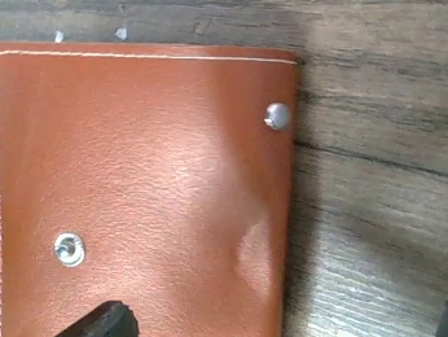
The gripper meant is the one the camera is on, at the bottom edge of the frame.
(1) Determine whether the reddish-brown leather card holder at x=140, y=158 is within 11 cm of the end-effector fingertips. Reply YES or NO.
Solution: YES
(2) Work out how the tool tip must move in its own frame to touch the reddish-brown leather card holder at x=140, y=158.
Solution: 3.4 cm to the left; 2.0 cm up; 3.4 cm forward
